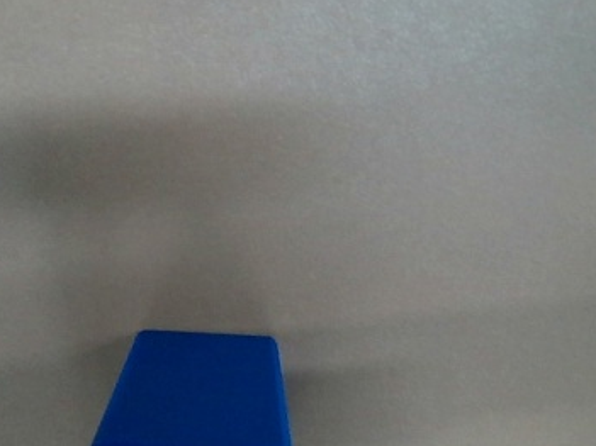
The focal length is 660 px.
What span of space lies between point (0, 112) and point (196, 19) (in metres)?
0.06

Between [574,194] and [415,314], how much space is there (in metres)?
0.06

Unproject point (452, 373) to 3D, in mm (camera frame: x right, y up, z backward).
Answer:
(49, -49, -217)

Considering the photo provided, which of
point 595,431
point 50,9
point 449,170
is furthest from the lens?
point 595,431

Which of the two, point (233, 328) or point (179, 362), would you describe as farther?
point (233, 328)

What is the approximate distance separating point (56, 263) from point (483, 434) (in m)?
0.15

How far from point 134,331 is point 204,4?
0.10m

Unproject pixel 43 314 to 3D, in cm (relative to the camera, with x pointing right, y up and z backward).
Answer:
(-8.1, -2.9, -20.0)

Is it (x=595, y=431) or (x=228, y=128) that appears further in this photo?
(x=595, y=431)

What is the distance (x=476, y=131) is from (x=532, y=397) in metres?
0.09

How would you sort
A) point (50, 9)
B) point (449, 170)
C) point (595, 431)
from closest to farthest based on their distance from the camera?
point (50, 9), point (449, 170), point (595, 431)

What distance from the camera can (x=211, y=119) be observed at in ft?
0.63

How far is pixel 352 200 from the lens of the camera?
0.20 metres

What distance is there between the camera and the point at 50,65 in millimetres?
185

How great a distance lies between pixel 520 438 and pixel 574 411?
20 millimetres

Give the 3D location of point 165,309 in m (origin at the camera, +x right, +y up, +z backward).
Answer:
(-0.042, -0.027, -0.204)

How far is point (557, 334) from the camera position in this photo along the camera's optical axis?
218 mm

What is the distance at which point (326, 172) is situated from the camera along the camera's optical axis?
0.20 meters

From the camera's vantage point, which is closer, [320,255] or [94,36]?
[94,36]

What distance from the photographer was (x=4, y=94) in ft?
0.61

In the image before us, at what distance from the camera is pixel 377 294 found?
0.21m

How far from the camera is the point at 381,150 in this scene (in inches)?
7.86

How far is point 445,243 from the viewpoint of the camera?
0.682 ft
